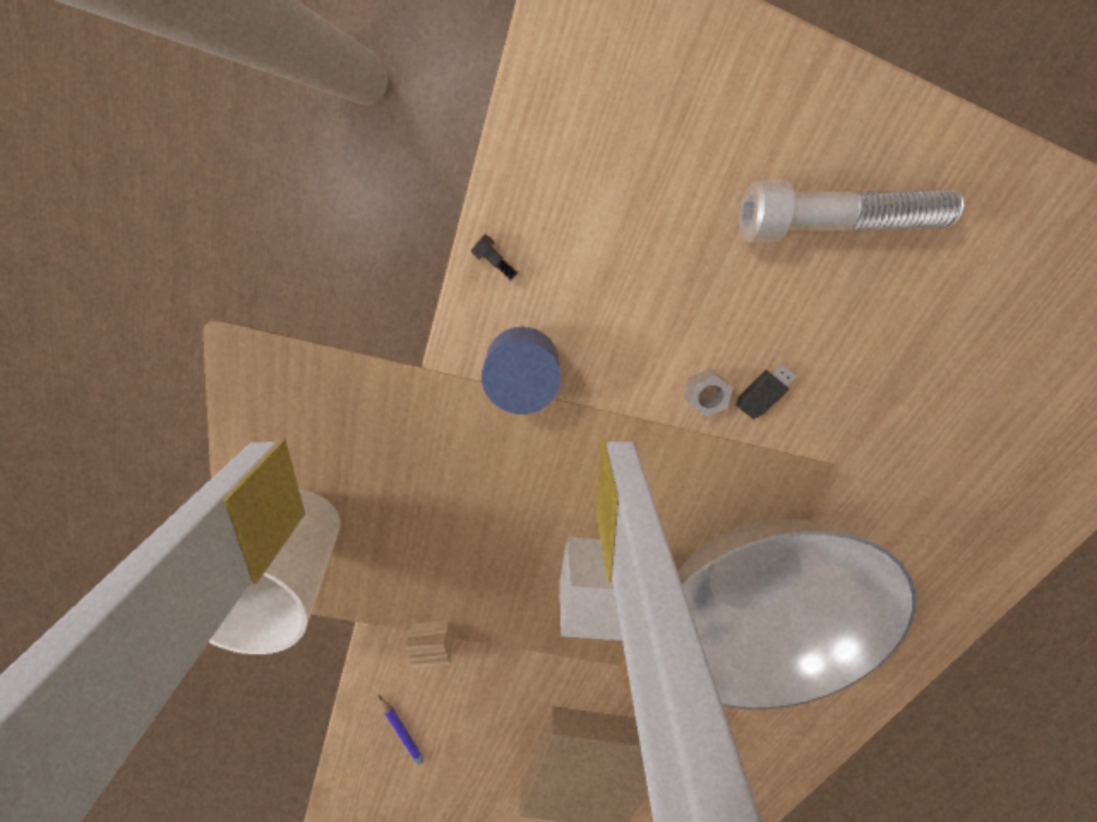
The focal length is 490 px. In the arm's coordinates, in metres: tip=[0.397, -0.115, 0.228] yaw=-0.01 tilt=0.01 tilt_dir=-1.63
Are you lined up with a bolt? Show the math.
Bolt: at (492, 256)
Going straight down, the gripper lands at: (508, 279)
Offset right in the image ≈ -0.008 m
Offset up in the image ≈ 0.014 m
Image right, in the arm's axes = (cos(yaw), sin(yaw)) = (cos(-0.01), sin(-0.01)) = (1.000, -0.010)
Image up, in the arm's axes = (-sin(yaw), cos(yaw)) = (0.010, 1.000)
Move = offset right · image right + offset up · image up = -0.008 · (1.000, -0.010) + 0.014 · (0.010, 1.000) = (-0.008, 0.014) m
Target = tip + move = (0.397, -0.115) + (-0.008, 0.014) = (0.389, -0.101) m
Distance to move = √((-0.008)² + 0.014²) = 0.016 m
Lined up (within 0.02 m)? 0.016 < 0.02, so yes
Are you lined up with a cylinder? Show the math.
Cylinder: at (521, 370)
Going straight down, the gripper lands at: (508, 279)
Offset right in the image ≈ 0.008 m
Offset up in the image ≈ -0.049 m
Image right, in the arm's axes = (cos(yaw), sin(yaw)) = (cos(-0.01), sin(-0.01)) = (1.000, -0.010)
Image up, in the arm's axes = (-sin(yaw), cos(yaw)) = (0.010, 1.000)
Move = offset right · image right + offset up · image up = 0.008 · (1.000, -0.010) + (-0.049) · (0.010, 1.000) = (0.008, -0.049) m
Target = tip + move = (0.397, -0.115) + (0.008, -0.049) = (0.405, -0.164) m
Distance to move = √(0.008² + (-0.049)²) = 0.050 m
Lined up (within 0.02 m)? 0.050 ≥ 0.02, so no
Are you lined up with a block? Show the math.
Block: at (587, 593)
Going straight down, the gripper lands at: (508, 279)
Offset right in the image ≈ 0.051 m
Offset up in the image ≈ -0.209 m
Image right, in the arm's axes = (cos(yaw), sin(yaw)) = (cos(-0.01), sin(-0.01)) = (1.000, -0.010)
Image up, in the arm's axes = (-sin(yaw), cos(yaw)) = (0.010, 1.000)
Move = offset right · image right + offset up · image up = 0.051 · (1.000, -0.010) + (-0.209) · (0.010, 1.000) = (0.049, -0.210) m
Target = tip + move = (0.397, -0.115) + (0.049, -0.210) = (0.446, -0.325) m
Distance to move = √(0.049² + (-0.210)²) = 0.216 m
Lined up (within 0.02 m)? 0.216 ≥ 0.02, so no
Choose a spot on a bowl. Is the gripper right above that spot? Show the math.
Bowl: at (796, 610)
Going straight down, the gripper lands at: (508, 279)
Offset right in the image ≈ 0.235 m
Offset up in the image ≈ -0.277 m
Image right, in the arm's axes = (cos(yaw), sin(yaw)) = (cos(-0.01), sin(-0.01)) = (1.000, -0.010)
Image up, in the arm's axes = (-sin(yaw), cos(yaw)) = (0.010, 1.000)
Move = offset right · image right + offset up · image up = 0.235 · (1.000, -0.010) + (-0.277) · (0.010, 1.000) = (0.232, -0.279) m
Target = tip + move = (0.397, -0.115) + (0.232, -0.279) = (0.629, -0.394) m
Distance to move = √(0.232² + (-0.279)²) = 0.363 m
Lined up (within 0.02 m)? 0.363 ≥ 0.02, so no
